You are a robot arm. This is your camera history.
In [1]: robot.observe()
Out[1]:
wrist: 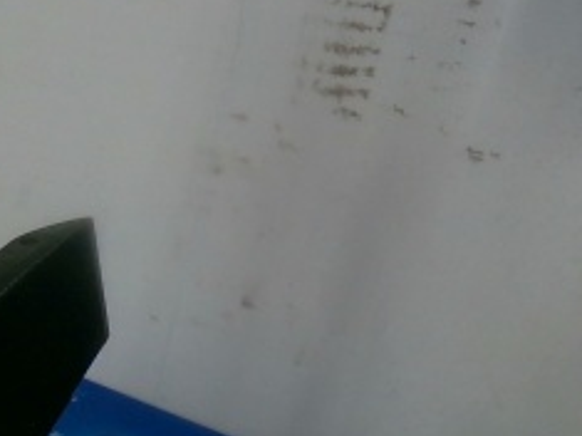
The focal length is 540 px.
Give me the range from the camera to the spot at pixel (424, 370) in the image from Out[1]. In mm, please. 280 mm
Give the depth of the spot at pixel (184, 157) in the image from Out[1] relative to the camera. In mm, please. 303 mm
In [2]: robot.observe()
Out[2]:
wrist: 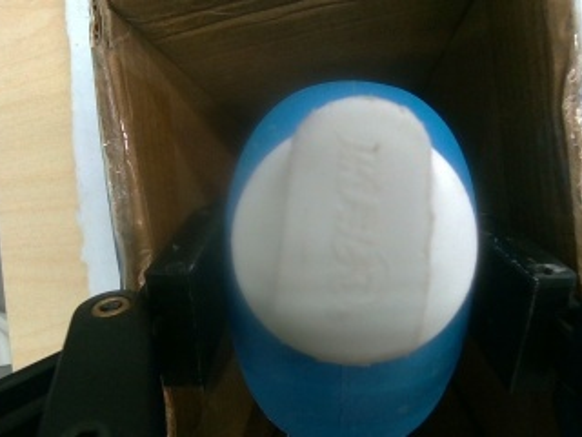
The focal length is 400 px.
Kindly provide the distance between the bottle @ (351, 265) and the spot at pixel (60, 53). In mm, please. 318 mm
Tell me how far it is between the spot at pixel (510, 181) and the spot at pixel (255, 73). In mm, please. 77 mm
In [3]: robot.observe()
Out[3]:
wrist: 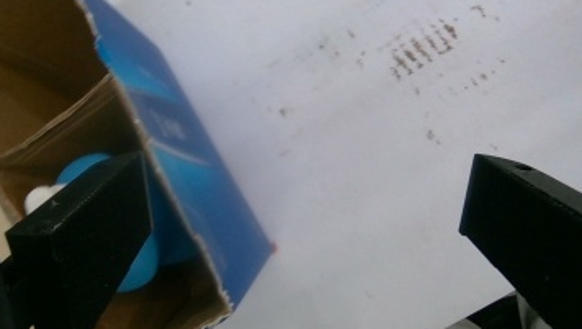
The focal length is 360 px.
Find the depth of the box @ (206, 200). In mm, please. 241 mm
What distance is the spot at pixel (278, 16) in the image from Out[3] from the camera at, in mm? 358 mm
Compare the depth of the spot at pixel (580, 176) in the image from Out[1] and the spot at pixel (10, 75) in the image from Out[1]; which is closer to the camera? The spot at pixel (580, 176) in the image from Out[1]
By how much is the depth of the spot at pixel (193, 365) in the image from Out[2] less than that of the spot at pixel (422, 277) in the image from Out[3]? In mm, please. 270 mm
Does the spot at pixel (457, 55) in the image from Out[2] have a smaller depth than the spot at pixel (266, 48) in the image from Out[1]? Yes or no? Yes
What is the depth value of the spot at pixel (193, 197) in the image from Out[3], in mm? 217 mm
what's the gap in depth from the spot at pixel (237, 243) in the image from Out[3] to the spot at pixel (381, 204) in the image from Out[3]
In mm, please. 90 mm
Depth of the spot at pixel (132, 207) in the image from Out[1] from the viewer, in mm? 312 mm
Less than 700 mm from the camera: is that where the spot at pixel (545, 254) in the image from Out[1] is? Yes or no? Yes
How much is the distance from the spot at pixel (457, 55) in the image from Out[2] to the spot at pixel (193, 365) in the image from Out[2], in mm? 120 mm
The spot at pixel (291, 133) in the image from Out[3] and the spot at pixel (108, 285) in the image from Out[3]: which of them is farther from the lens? The spot at pixel (291, 133) in the image from Out[3]
